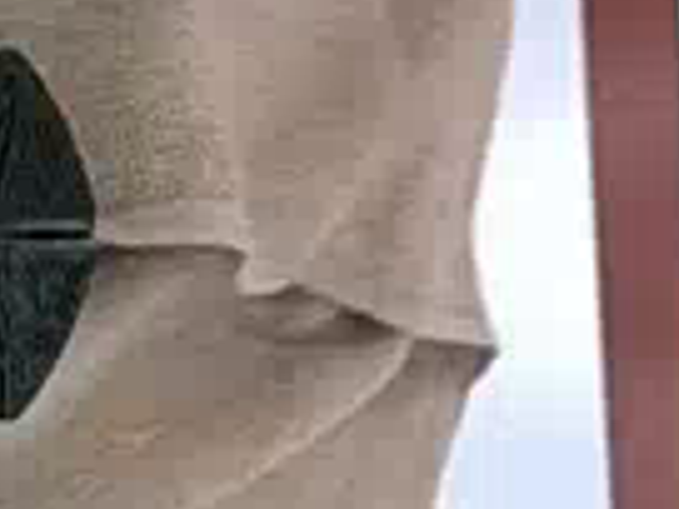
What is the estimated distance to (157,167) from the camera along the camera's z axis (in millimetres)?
297

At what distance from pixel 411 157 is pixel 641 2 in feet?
8.12

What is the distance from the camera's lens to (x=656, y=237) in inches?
108.89

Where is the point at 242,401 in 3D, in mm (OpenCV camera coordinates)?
(-28, 44, 333)

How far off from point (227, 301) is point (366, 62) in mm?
92

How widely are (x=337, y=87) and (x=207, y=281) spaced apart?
0.248 feet

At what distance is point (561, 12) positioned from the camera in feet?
1.73

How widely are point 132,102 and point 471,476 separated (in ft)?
0.83

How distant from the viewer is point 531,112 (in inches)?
19.93

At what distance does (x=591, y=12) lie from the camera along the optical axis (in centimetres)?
240.1

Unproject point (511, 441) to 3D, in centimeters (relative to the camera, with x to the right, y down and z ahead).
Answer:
(8.1, 8.7, 49.9)

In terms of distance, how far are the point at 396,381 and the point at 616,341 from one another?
2.29 metres

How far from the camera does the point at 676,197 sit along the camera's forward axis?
289.7 centimetres

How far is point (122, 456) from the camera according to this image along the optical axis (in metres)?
0.30

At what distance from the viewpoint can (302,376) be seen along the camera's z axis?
34.8cm

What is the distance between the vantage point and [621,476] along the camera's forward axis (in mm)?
2627

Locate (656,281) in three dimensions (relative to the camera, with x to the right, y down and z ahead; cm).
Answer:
(83.6, 7.2, 277.5)

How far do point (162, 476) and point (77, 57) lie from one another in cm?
11.6
